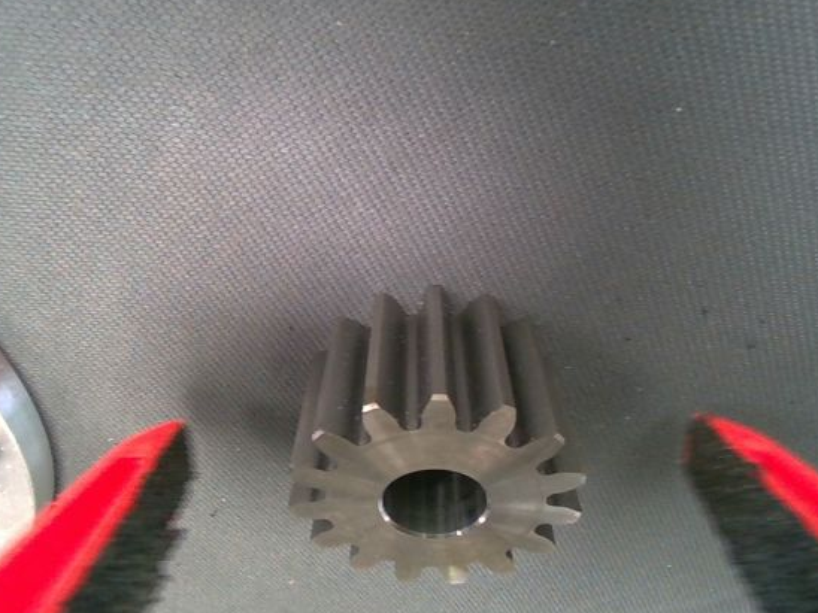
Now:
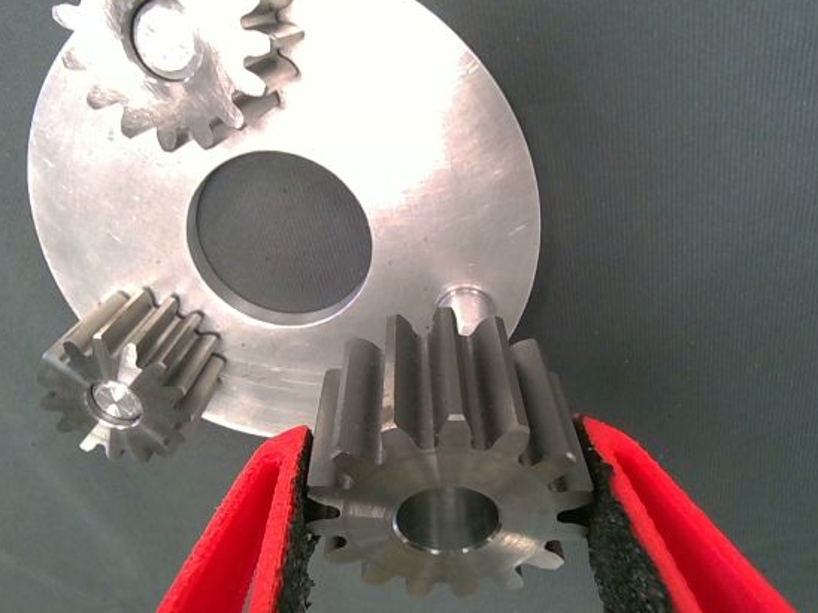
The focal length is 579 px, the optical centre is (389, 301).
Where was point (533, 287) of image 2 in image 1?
[35, 401]
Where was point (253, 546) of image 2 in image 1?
on the gripper
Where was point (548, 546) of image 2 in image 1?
on the gripper
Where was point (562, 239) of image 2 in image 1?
[15, 336]
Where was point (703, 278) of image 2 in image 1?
[250, 335]
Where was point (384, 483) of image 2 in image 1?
on the gripper
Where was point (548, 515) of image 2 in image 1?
on the gripper
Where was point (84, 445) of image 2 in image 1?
out of view
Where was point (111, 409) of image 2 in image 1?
out of view
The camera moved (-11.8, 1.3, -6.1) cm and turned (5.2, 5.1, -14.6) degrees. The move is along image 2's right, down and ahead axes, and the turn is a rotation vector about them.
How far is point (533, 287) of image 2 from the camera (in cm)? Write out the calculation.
Same point in image 1: (35, 401)
Lens distortion: small
Without the rotation = (35, 401) rotated by (-5.2, -5.1, 14.6) degrees = (-67, 356)
Disparity in x = -67 - 533 = -600 px
Pixels from centre = -67 - 389 = -456 px
Depth = (focal length * move right - pixels from centre * move ahead) / disparity = (579 * (-11.8) - (-456) * (-6.1)) / (-600) = (-6832.2 - 2781.6) / (-600) = -9613.8 / (-600) = 16.0 cm
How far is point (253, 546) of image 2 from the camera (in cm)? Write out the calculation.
Same point in image 1: it moves with the camera, so can't triangulate
Depth ≈ 7.7 cm
